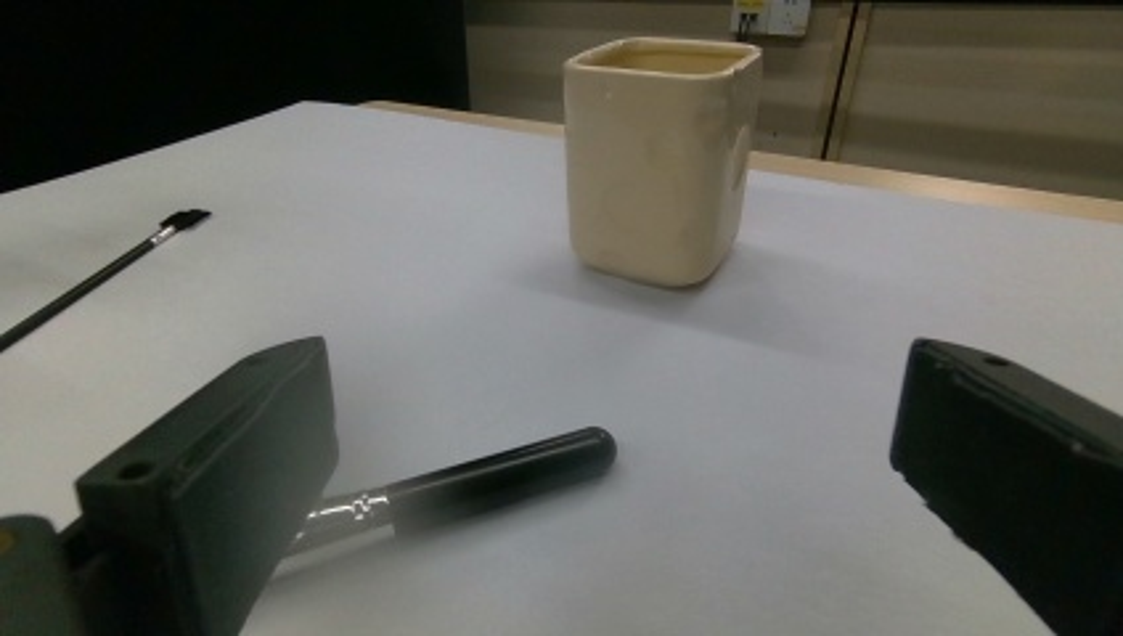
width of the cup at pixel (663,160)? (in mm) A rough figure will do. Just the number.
92
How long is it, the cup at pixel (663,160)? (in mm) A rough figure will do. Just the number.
135
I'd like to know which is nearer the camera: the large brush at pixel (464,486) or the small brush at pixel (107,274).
large brush
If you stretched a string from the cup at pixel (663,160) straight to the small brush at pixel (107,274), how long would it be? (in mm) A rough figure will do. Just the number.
334
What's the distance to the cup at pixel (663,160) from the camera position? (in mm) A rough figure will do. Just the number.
260
